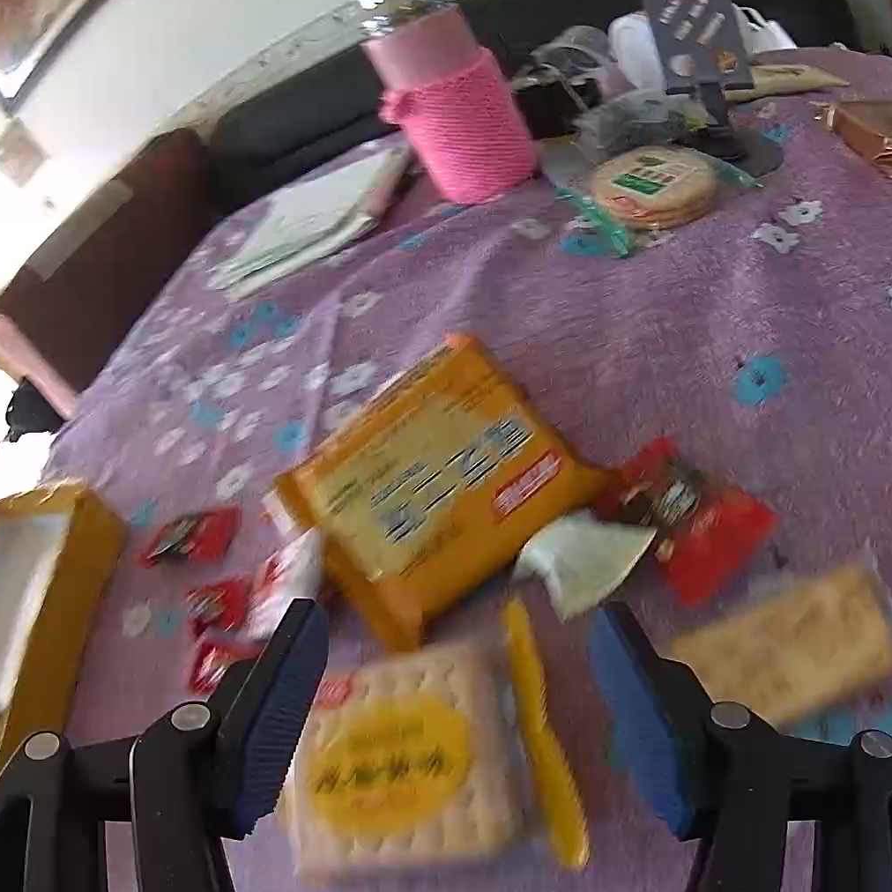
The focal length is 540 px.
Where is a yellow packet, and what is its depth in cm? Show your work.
Location: (439, 481)
Edge pixels: (330, 576), (531, 407)
Apparent size = √((531 − 330)² + (576 − 407)²) = 263 px
Actual size ≈ 9.1 cm
Depth = focal length × actual size / apparent size = 540 × 9.1 / 263 = 18.7 cm
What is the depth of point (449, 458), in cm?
18.4
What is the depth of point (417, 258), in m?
0.326
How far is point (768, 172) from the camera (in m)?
0.246
